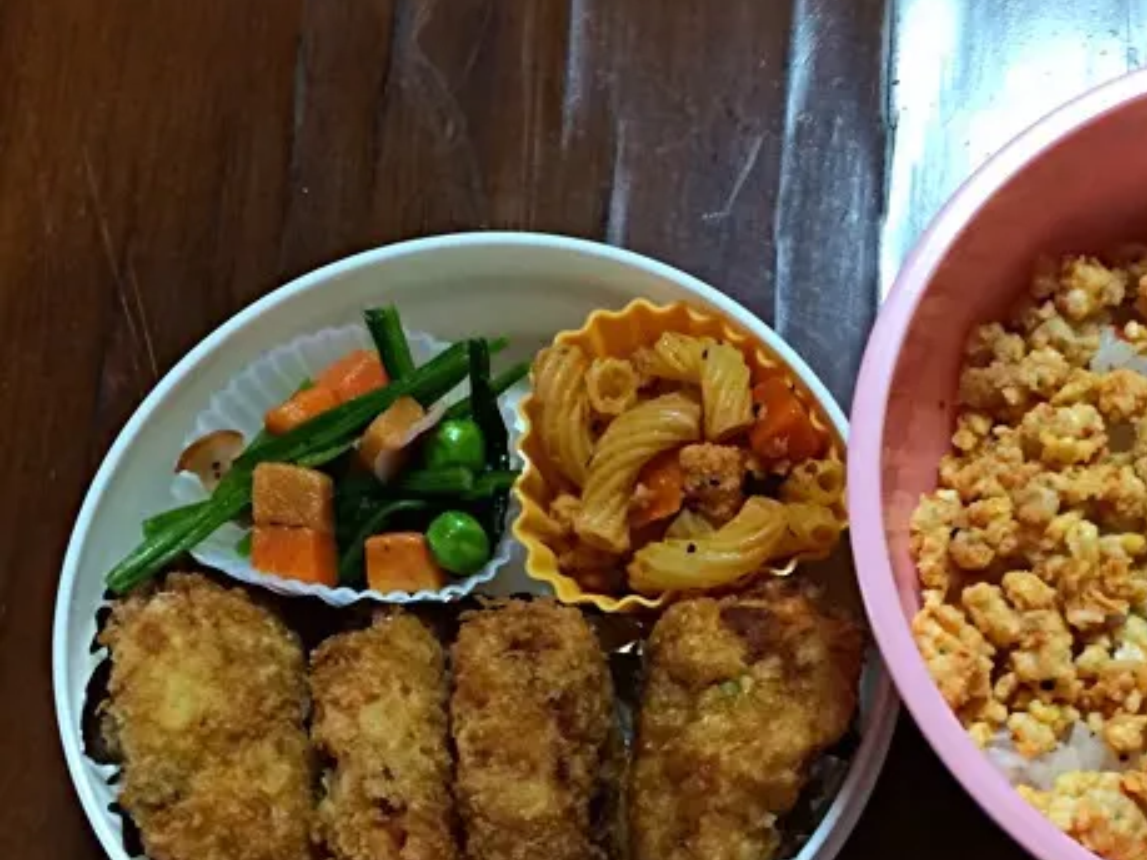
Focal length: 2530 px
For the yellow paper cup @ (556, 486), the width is two inches.
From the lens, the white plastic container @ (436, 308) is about sixteen inches away.
